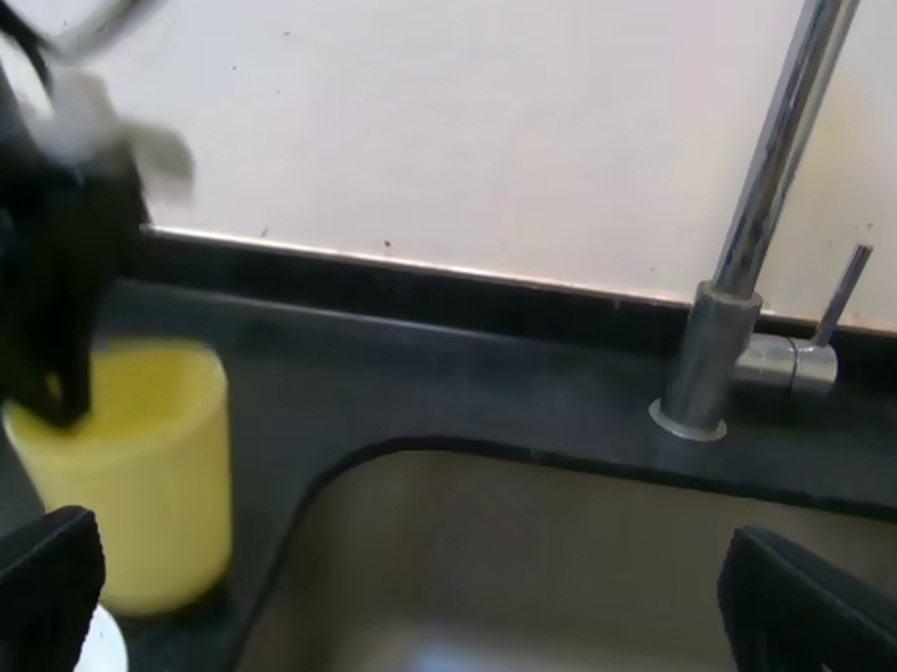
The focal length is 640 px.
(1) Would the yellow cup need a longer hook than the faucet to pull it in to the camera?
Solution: No.
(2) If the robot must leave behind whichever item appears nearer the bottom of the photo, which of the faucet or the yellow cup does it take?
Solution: The faucet.
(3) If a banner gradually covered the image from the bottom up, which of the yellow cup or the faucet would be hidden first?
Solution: The yellow cup.
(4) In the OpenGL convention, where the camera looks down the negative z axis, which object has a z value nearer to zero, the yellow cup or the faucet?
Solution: The yellow cup.
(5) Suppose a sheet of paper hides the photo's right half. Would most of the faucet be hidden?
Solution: Yes.
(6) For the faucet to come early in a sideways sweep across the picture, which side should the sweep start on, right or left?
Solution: Right.
